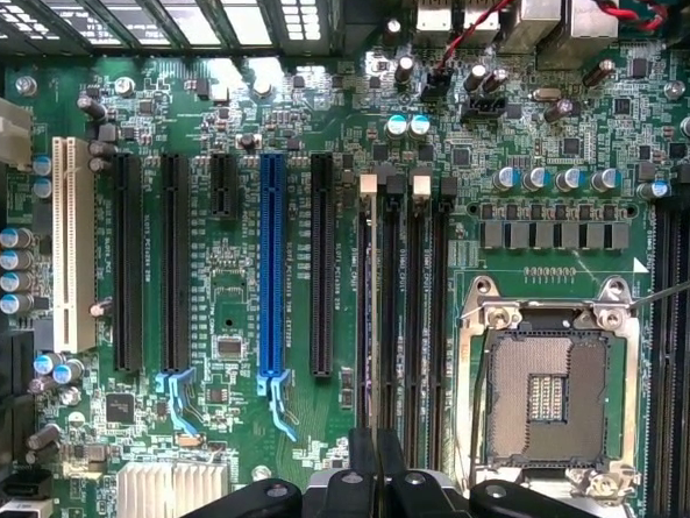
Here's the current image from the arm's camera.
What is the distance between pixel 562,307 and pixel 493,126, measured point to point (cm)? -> 8.1
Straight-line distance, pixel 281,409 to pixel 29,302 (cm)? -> 11.7
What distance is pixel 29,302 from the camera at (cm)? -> 19.1
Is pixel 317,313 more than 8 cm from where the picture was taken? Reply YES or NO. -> YES
